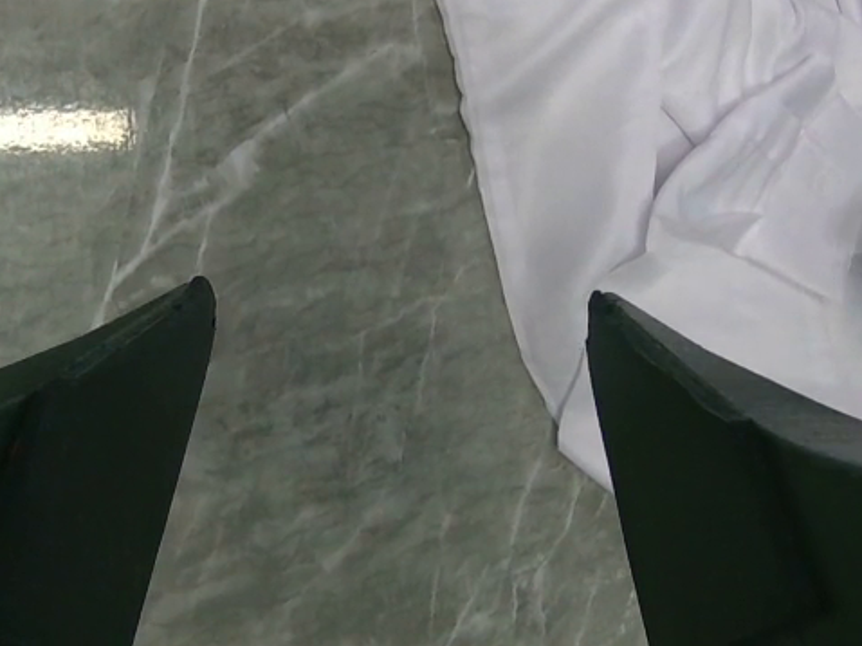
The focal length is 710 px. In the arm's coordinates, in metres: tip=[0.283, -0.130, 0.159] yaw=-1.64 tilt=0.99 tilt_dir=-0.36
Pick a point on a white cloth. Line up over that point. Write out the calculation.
White cloth: pixel (715, 116)
Where the gripper would land: (268, 276)
Gap right in the picture: about 0.204 m
Gap up in the picture: about 0.078 m
Picture right, in the arm's axes = (cos(yaw), sin(yaw)) = (cos(-1.64), sin(-1.64)) = (-0.069, -0.998)
Picture up, in the arm's axes = (-sin(yaw), cos(yaw)) = (0.998, -0.069)
Move = gap right * picture right + gap up * picture up = 0.204 * (-0.069, -0.998) + 0.078 * (0.998, -0.069) = (0.064, -0.209) m
New position = tip + move = (0.283, -0.130) + (0.064, -0.209) = (0.347, -0.339) m
Distance to move = sqrt(0.064^2 + (-0.209)^2) = 0.219 m
Lined up to begin with (within 0.02 m)? 0.219 >= 0.02, so no
